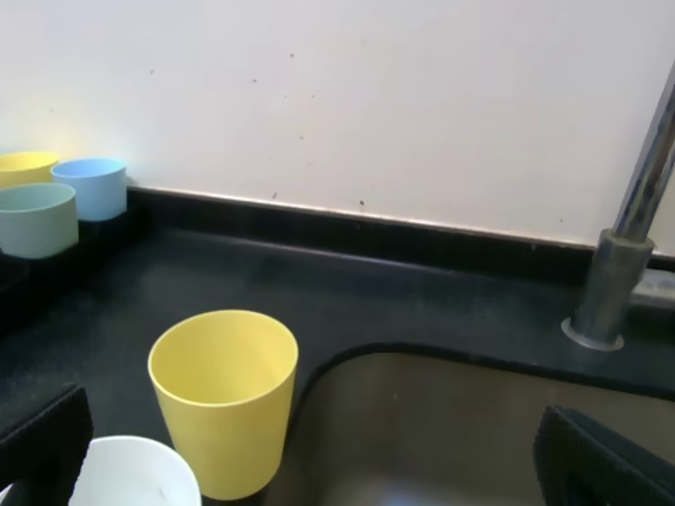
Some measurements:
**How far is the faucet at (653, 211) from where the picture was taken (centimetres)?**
33.3 centimeters

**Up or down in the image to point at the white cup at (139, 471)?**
down

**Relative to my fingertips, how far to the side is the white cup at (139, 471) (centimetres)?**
9.0 centimeters left

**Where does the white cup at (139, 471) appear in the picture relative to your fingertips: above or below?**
below

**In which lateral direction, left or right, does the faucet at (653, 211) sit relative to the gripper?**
right

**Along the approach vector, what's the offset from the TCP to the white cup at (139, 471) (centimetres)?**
8.2 centimeters

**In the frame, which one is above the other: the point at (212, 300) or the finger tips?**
the point at (212, 300)

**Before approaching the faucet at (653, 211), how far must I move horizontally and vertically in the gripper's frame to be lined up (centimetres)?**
24.4 centimeters right, 5.2 centimeters down

